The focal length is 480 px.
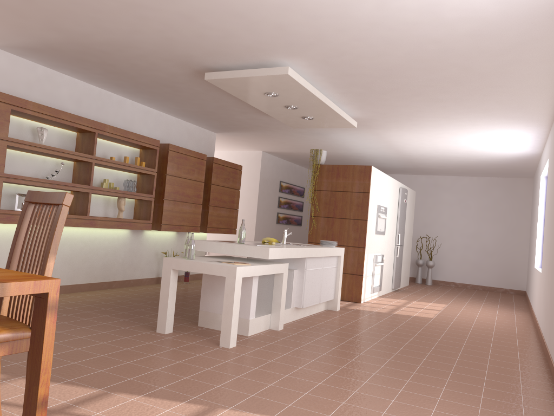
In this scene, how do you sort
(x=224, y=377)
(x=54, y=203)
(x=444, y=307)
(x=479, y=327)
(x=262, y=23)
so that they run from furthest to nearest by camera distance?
(x=444, y=307) > (x=479, y=327) > (x=262, y=23) > (x=224, y=377) > (x=54, y=203)

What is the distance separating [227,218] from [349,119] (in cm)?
300

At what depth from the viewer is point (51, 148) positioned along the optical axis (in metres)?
4.90

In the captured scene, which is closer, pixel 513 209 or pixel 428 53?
pixel 428 53

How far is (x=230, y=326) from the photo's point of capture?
381 centimetres

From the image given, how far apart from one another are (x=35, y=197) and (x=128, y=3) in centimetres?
189

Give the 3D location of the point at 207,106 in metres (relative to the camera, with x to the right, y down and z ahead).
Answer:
(-0.92, -1.34, 6.38)

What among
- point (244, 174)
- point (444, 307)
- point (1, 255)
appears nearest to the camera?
point (1, 255)

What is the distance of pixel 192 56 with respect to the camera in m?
4.46

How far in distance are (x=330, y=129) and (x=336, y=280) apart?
2324 mm

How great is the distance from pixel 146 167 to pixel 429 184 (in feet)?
23.4

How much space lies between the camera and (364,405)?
9.15 feet

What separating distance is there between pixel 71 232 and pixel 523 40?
4.96 m

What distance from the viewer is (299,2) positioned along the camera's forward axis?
10.5 feet

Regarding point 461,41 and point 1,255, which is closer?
point 461,41

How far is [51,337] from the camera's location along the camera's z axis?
1.69 m

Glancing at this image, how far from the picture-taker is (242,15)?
3.50 metres

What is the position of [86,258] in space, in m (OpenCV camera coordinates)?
(-2.33, 0.61, 5.87)

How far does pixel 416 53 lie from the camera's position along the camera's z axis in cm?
391

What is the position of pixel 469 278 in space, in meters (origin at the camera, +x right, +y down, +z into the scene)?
(4.27, 1.57, 10.66)

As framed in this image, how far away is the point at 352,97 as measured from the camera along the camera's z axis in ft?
17.6

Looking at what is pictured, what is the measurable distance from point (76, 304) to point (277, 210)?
5998 millimetres

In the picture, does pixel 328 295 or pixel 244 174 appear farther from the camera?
pixel 244 174
